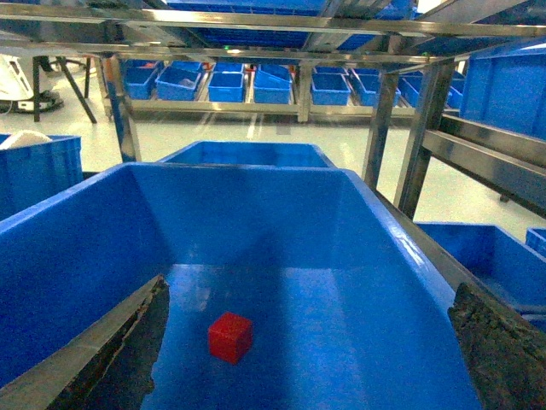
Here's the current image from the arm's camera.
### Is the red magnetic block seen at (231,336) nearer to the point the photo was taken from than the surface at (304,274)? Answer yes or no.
Yes.

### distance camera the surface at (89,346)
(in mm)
69 mm.

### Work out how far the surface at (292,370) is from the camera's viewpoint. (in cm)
37.5 cm.

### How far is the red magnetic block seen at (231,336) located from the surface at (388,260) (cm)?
18.3 cm.

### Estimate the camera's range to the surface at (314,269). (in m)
0.566 m.

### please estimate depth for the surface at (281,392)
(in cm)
34.9 cm.

